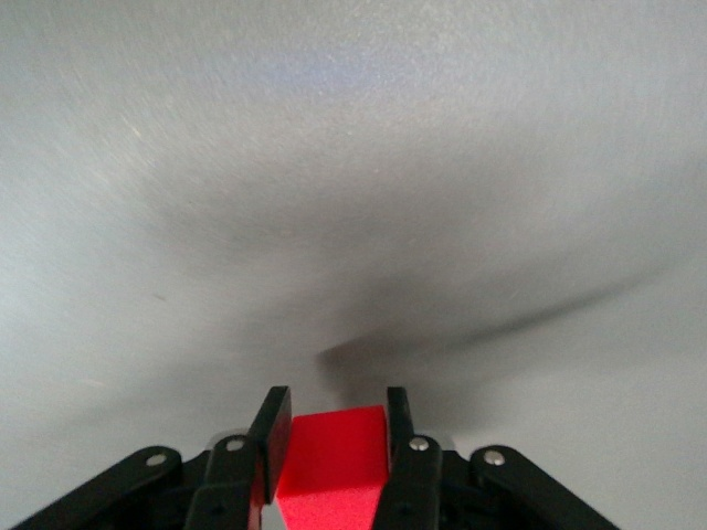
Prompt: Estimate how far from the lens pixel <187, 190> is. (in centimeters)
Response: About 14.7 cm.

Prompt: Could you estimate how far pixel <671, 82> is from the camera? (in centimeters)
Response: Roughly 12.6 cm.

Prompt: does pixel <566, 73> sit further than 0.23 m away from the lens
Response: No.

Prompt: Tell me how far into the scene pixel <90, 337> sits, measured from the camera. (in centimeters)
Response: 17.3 cm or so.

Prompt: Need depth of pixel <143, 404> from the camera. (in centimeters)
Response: The camera is 18.5 cm from pixel <143, 404>.

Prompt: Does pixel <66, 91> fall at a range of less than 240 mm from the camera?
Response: Yes.

